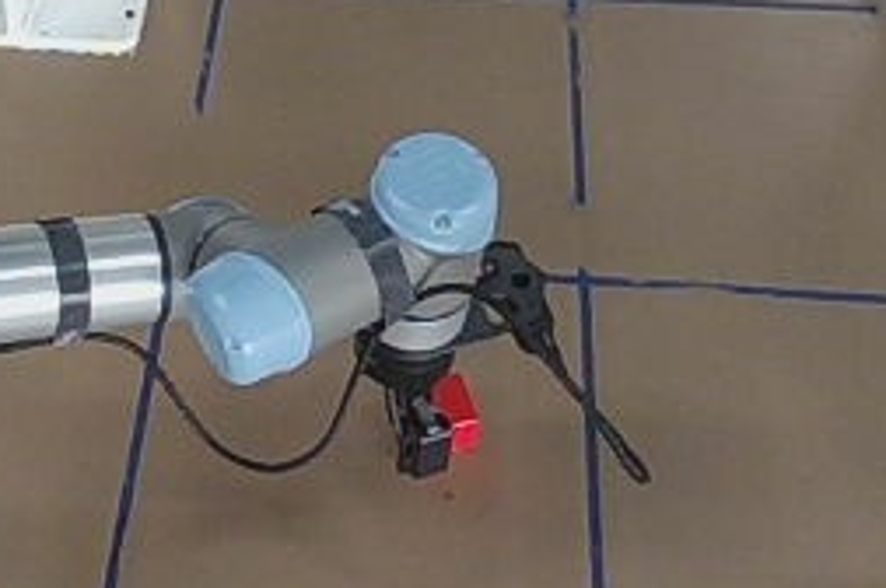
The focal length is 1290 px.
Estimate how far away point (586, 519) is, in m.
1.096
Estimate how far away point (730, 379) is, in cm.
118.0
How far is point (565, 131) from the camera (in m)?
1.352
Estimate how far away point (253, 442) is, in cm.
112.9
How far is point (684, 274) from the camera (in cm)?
124.4
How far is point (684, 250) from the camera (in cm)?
126.3
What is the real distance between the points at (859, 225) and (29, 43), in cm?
88.5
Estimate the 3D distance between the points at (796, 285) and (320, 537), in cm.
52.2
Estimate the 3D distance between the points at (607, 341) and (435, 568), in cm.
28.3
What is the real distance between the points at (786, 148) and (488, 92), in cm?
31.4
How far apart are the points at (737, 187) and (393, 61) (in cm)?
38.5
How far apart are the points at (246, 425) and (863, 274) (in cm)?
61.0
